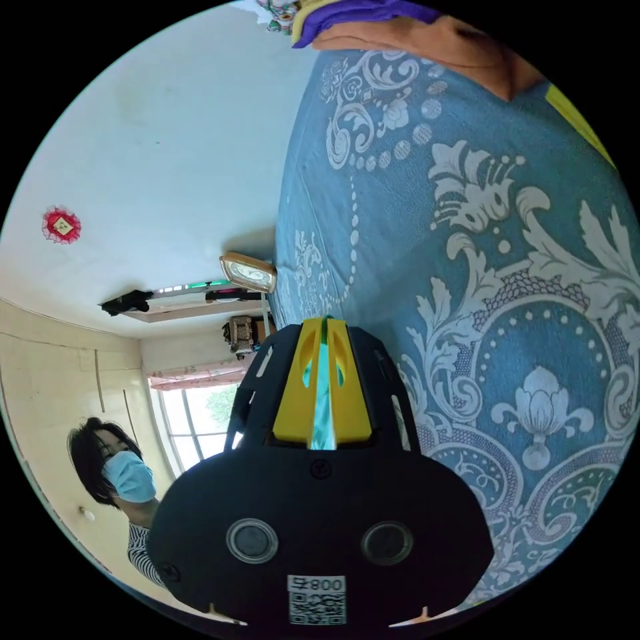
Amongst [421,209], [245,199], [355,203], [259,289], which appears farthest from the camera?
[259,289]

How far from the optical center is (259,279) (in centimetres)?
154.4

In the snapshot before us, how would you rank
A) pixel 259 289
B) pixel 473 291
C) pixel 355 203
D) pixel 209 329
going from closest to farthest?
pixel 473 291 → pixel 355 203 → pixel 259 289 → pixel 209 329

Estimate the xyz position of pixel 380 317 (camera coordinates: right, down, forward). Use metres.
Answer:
(0.076, -0.011, 0.236)

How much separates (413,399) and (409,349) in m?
0.057

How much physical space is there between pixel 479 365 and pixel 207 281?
2.072 meters

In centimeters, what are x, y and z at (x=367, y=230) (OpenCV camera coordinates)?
(6.1, -13.1, 23.3)

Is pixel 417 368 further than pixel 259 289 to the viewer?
No

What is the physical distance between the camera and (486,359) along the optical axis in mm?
104

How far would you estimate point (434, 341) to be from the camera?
15.3cm

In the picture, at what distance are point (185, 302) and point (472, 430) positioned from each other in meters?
2.705

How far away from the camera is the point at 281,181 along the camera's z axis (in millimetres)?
705

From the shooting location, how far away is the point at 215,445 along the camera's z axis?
385.8 centimetres

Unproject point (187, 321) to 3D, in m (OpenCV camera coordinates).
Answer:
(-2.495, -0.090, 2.925)

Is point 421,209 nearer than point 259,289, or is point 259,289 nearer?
point 421,209

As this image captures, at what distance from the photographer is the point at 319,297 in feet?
1.641

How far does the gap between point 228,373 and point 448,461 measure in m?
4.505

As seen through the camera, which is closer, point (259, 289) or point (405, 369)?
point (405, 369)

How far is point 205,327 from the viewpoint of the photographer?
3554 mm

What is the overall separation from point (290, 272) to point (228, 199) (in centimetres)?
51.2

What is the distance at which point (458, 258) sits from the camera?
117 millimetres

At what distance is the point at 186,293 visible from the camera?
1.664m

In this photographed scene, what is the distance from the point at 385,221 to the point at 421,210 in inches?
2.24
